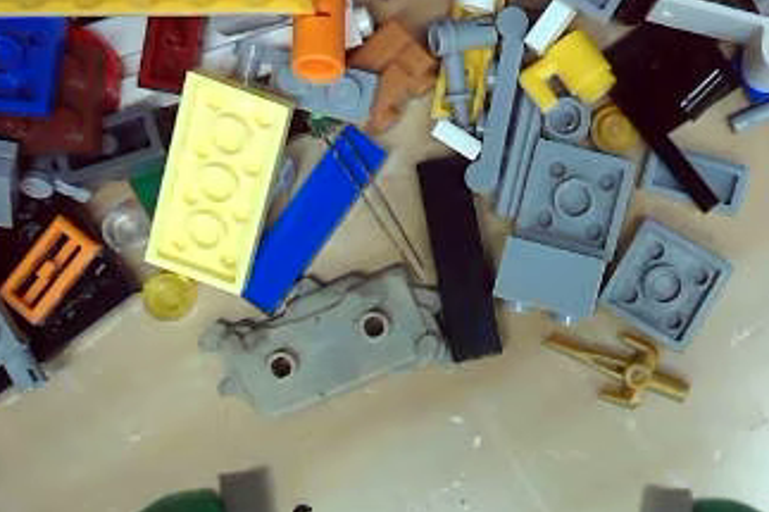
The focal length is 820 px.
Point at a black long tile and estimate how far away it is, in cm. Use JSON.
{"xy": [458, 253], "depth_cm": 18.0}
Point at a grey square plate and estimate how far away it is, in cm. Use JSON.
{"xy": [665, 277], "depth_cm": 18.2}
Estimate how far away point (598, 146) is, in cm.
17.7
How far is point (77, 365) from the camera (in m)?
0.194
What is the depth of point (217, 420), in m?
0.194
